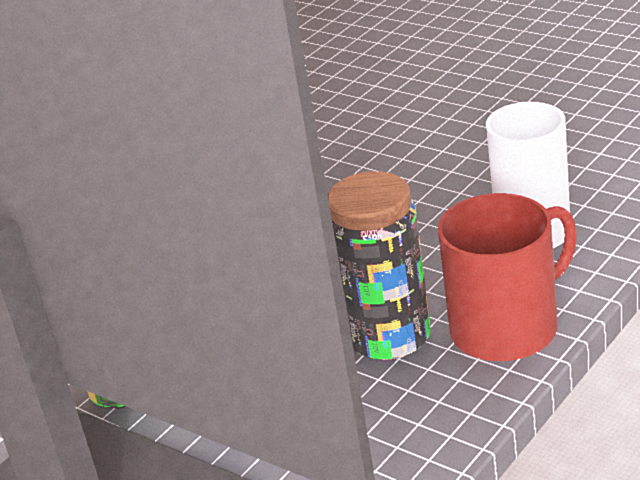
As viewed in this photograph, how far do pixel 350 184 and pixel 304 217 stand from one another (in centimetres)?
39.7

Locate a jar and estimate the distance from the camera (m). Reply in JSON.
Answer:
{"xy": [380, 264], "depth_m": 1.043}

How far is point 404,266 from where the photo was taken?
1053 millimetres

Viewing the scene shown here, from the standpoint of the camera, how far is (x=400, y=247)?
3.418 ft

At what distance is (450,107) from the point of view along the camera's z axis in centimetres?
142.3

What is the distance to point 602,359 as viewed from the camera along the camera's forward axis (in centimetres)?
244.1

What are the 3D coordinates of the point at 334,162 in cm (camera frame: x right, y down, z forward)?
(1.4, -7.7, 136.6)

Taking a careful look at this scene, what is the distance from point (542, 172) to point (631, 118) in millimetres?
245

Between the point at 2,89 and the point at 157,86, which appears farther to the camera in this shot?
the point at 2,89

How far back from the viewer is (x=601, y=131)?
4.402 ft

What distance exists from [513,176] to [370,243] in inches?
7.23

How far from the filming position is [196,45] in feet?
2.112

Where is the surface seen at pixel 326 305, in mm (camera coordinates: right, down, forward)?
(3, 33, 692)

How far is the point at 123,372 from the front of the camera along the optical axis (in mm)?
844

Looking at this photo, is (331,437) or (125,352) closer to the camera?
(331,437)

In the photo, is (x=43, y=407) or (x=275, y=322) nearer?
(x=275, y=322)

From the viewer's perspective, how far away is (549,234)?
1045 millimetres

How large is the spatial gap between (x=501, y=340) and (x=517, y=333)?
0.53 inches
